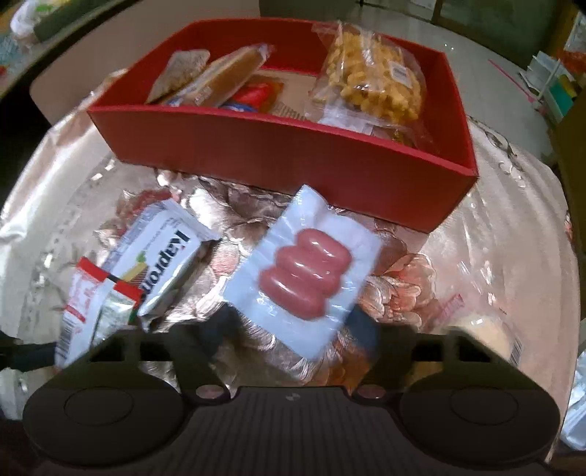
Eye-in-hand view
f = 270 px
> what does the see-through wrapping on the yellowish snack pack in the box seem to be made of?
clear plastic
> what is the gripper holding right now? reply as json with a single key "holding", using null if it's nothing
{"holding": null}
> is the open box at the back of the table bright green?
no, the open box is red.
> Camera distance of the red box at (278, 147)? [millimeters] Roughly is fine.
149 millimetres
